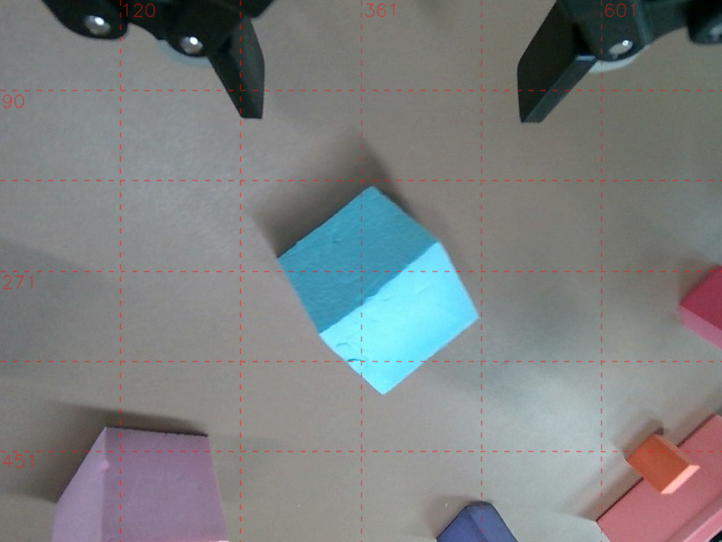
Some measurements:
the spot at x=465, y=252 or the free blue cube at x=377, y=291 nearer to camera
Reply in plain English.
The free blue cube at x=377, y=291, by the look of it.
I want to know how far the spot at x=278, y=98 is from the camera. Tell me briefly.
Around 176 mm.
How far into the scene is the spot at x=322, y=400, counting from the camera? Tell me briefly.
Its depth is about 289 mm.
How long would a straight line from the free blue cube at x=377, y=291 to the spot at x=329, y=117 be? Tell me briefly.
Roughly 79 mm in a straight line.
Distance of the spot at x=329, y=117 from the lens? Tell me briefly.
Roughly 190 mm from the viewpoint.
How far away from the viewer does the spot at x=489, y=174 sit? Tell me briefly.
It's about 248 mm away.
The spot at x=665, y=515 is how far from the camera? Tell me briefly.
Somewhere near 770 mm.
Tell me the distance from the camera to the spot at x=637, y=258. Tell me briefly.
Around 374 mm.
